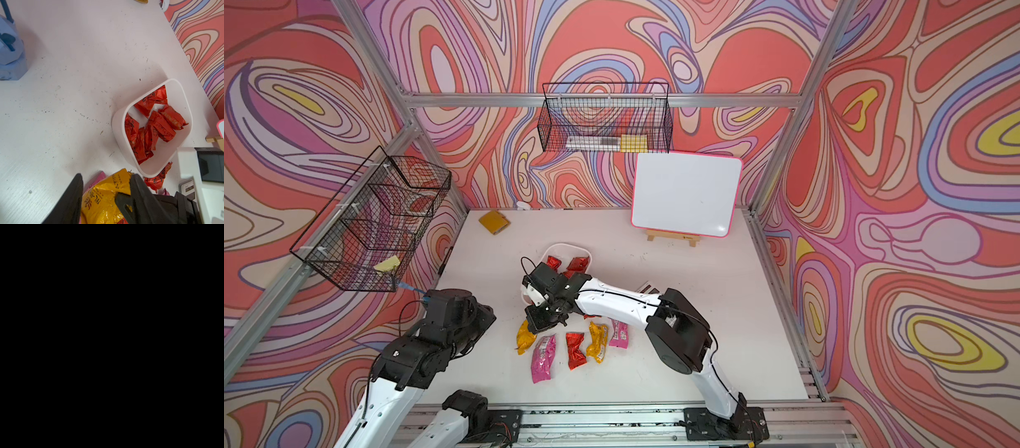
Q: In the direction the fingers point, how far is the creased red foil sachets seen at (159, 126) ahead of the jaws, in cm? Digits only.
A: 22.7
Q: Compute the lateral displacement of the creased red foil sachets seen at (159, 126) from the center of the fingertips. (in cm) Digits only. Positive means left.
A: -14.7
